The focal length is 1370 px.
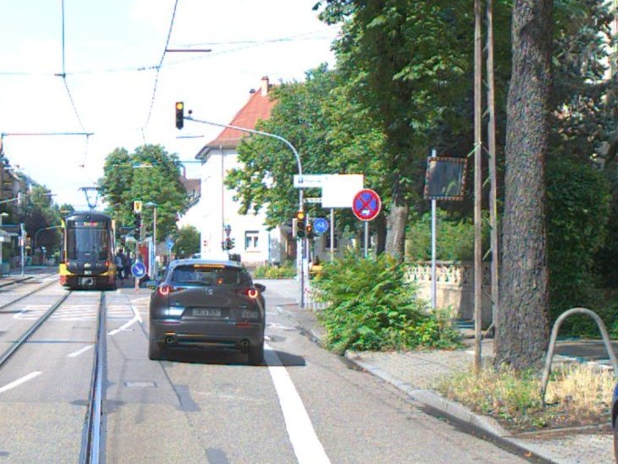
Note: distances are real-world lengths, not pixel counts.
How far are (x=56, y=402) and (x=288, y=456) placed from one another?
4.43 m

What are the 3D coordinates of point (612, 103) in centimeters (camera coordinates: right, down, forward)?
(727, -295, 3429)

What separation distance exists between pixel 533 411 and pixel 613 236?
1944 centimetres

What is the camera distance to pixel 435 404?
53.0 ft

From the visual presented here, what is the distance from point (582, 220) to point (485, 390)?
12011 mm

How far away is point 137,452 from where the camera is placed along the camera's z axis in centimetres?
1098

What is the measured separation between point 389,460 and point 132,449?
82.9 inches

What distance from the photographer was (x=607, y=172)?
3023 cm

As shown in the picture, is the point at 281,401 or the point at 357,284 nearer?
the point at 281,401

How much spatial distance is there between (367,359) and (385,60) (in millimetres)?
5162

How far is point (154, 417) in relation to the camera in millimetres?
13333

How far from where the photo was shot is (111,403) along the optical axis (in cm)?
1467

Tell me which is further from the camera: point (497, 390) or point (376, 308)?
point (376, 308)

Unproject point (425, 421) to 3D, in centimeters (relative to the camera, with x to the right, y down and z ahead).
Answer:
(120, 188, 1444)

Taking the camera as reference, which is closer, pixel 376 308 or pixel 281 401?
pixel 281 401

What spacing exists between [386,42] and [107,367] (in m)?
8.75

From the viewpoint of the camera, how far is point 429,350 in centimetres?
2435

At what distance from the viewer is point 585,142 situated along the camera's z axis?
33137 millimetres

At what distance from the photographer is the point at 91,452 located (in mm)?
10833

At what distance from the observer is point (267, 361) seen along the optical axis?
72.9 feet

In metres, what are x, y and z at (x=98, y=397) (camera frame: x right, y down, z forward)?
(-2.41, 1.81, 15.58)
